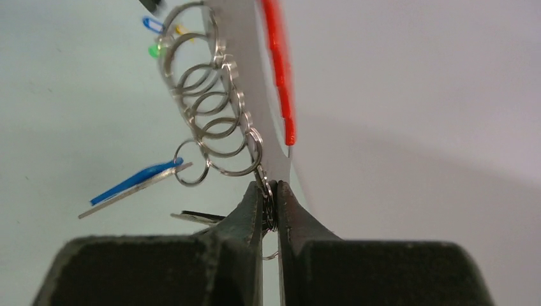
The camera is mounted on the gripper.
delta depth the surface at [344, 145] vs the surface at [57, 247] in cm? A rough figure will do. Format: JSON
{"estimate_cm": 40}
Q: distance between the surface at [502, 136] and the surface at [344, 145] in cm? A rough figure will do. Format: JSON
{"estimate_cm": 32}
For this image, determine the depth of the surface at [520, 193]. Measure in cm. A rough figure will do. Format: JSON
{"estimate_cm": 52}
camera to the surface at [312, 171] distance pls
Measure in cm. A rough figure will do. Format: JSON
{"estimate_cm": 76}
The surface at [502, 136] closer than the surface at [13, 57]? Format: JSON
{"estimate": false}
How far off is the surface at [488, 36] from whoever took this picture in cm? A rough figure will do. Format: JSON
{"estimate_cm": 53}
